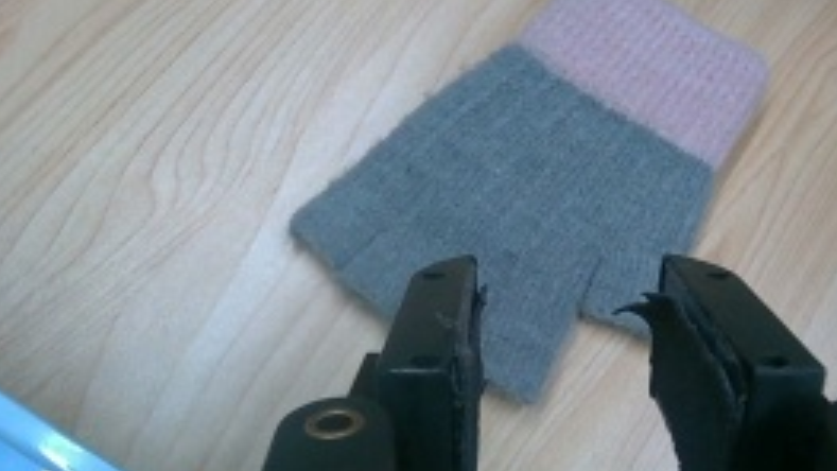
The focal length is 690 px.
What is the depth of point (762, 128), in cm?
25.3
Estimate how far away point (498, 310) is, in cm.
20.6
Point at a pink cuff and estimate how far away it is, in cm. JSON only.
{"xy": [631, 49], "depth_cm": 23.5}
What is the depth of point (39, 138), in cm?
21.0
